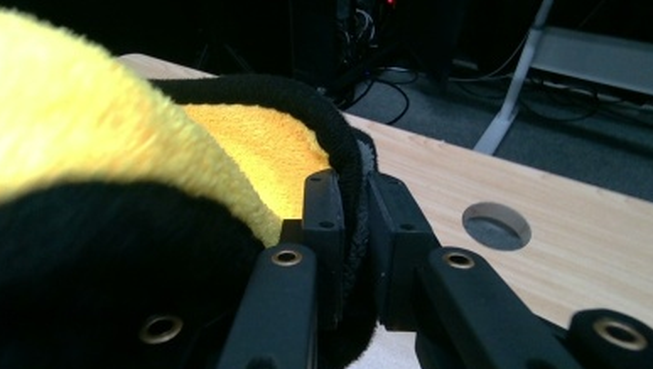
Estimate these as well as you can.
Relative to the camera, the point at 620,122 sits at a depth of 1.49 metres.
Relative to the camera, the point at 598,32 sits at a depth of 1.24 metres.
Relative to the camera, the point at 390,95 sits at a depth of 1.71 metres.
